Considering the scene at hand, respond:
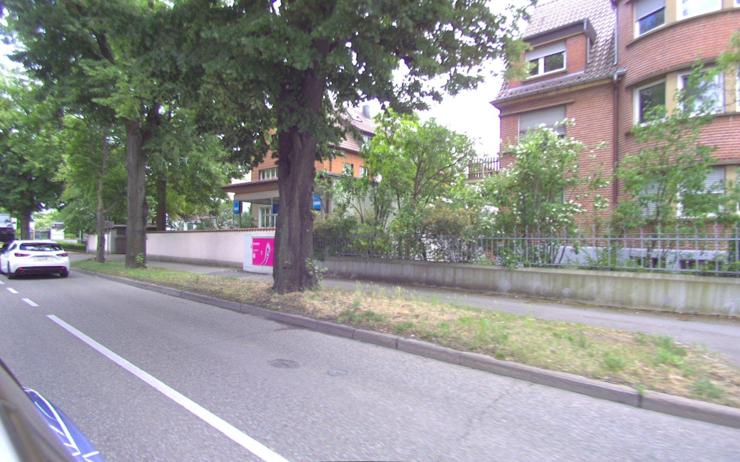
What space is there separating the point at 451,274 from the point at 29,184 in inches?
1645

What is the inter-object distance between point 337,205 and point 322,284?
230 inches

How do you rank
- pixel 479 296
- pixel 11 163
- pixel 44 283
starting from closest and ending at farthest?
pixel 479 296 < pixel 44 283 < pixel 11 163

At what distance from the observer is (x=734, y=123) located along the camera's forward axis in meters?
10.5

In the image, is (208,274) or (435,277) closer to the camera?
(435,277)

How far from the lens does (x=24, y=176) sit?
35512 mm

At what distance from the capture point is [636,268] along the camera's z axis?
8256 millimetres

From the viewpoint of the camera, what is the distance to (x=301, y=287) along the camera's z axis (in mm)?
8582

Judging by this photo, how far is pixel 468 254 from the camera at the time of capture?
1055 cm

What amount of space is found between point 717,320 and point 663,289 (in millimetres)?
1011

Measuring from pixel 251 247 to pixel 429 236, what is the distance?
331 inches

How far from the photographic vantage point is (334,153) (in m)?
10.6

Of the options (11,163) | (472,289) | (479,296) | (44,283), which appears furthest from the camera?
(11,163)

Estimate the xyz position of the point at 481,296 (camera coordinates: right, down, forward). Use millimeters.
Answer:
(2889, 1596, 9456)

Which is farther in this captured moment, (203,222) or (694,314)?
(203,222)

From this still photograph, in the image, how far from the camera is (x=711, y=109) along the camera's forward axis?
7.50 m

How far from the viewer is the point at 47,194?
34.8 metres

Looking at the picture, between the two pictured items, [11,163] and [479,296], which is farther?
[11,163]

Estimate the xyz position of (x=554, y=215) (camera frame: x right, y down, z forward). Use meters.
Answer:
(5.28, -0.39, 10.71)

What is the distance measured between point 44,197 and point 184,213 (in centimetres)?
1344

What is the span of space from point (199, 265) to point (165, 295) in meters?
9.29

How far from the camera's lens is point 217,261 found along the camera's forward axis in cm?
1919

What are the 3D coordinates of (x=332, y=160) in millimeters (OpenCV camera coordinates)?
(-875, -1835, 10474)
